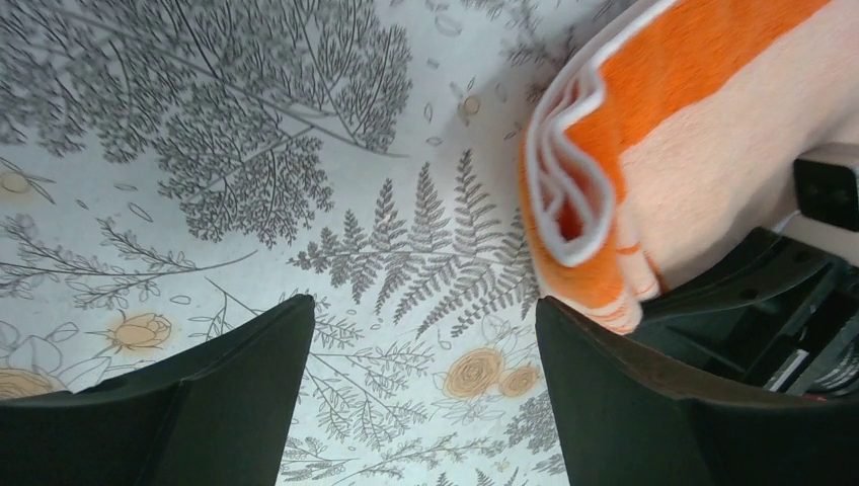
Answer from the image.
Figure out the distance from the fingertips to the orange towel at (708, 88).
Answer:
0.165 metres
